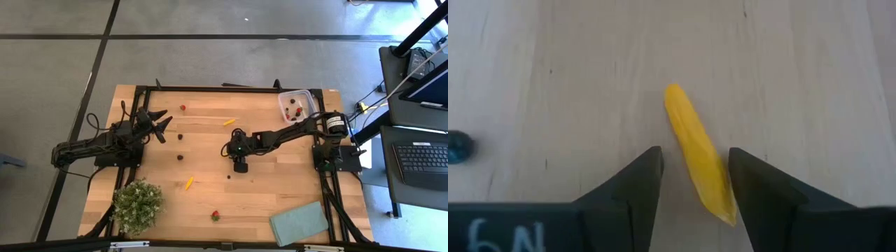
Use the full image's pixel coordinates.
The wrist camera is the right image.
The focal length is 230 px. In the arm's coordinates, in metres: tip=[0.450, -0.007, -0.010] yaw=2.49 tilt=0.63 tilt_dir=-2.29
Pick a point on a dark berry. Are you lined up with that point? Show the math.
Dark berry: at (458, 148)
Where the gripper would land if lowered straight down: (692, 162)
Gap right in the picture ≈ -0.102 m
Gap up in the picture ≈ 0.004 m
Picture right, in the arm's axes = (cos(yaw), sin(yaw)) = (cos(2.49), sin(2.49)) = (-0.795, 0.606)
Picture up, in the arm's axes = (-sin(yaw), cos(yaw)) = (-0.606, -0.795)
Move = gap right * picture right + gap up * picture up = -0.102 * (-0.795, 0.606) + 0.004 * (-0.606, -0.795) = (0.079, -0.065) m
New position = tip + move = (0.450, -0.007) + (0.079, -0.065) = (0.529, -0.072) m
Distance to move = sqrt(0.079^2 + (-0.065)^2) = 0.102 m
Lined up (within 0.02 m)? 0.102 >= 0.02, so no
